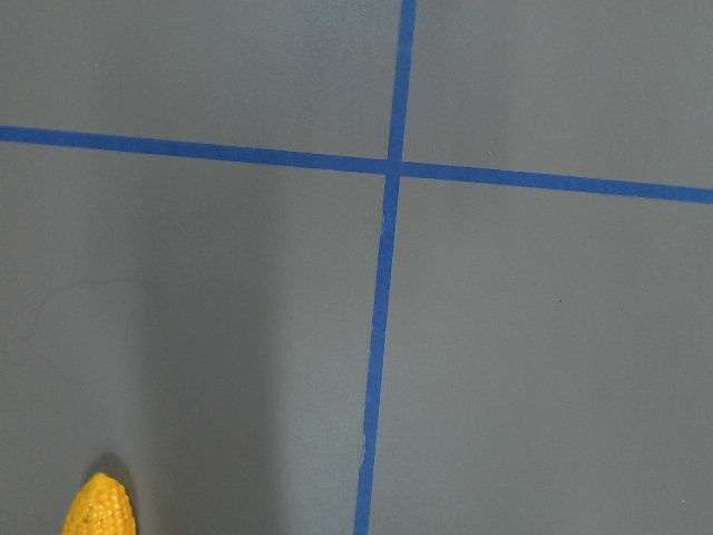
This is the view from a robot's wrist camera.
Please give distance of the spot at x=683, y=307 from the spot at x=184, y=70. (Unit: millimetres) No need to be exact.
=> 382 mm
Length of the straight line joining the spot at x=521, y=475 and the spot at x=232, y=222? (Unit: millimetres) No need to be exact.
=> 271 mm
What depth does the camera see the spot at x=605, y=128 at? (Unit: millimetres) No need to be exact.
=> 354 mm
i need the depth for the spot at x=683, y=307
(Unit: millimetres) No need to be exact.
=> 364 mm
Give the depth of the spot at x=247, y=371 relative to the camera. (Unit: millimetres) No need to be exact.
=> 354 mm
